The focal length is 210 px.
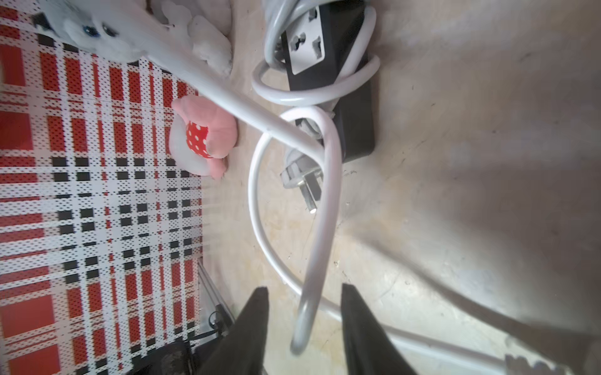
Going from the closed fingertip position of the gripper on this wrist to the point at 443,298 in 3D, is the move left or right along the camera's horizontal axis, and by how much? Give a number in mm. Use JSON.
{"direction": "right", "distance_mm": 82}

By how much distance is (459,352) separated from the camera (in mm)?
118

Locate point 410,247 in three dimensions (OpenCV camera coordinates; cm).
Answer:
(7.0, 3.8, 13.7)

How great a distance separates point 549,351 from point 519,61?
119 millimetres

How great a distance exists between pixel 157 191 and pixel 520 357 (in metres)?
0.69

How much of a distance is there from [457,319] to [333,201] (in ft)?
0.34

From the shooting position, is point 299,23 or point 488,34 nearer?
point 488,34

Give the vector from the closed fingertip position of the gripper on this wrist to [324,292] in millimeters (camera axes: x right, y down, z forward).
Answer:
(21, 47, 108)

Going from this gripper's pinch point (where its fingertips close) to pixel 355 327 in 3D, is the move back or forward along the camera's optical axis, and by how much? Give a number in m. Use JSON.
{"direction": "back", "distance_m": 0.023}

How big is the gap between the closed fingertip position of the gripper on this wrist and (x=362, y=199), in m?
0.09

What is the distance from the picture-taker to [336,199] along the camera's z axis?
0.292ft

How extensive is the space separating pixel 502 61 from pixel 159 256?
73.9 centimetres

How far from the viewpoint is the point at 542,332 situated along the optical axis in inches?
3.64

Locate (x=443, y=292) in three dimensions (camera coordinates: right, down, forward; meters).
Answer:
(0.082, 0.059, 0.123)

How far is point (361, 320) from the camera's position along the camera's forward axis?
7.2 cm

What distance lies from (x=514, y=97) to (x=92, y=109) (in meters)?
0.70

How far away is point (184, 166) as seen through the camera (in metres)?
0.40

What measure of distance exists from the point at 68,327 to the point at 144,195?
317mm

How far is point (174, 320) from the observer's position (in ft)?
2.07

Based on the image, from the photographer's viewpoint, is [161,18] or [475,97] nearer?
[475,97]

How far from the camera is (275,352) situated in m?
0.29

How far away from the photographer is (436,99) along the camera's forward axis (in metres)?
0.12

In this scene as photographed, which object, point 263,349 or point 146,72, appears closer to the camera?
point 263,349

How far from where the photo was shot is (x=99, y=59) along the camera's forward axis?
18.71 inches

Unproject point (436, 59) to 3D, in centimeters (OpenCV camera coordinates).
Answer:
(7.4, -6.5, 11.7)

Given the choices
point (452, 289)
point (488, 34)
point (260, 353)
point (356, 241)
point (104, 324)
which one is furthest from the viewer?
point (104, 324)

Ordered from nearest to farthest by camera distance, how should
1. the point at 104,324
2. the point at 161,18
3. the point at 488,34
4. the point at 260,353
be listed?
the point at 260,353
the point at 488,34
the point at 161,18
the point at 104,324
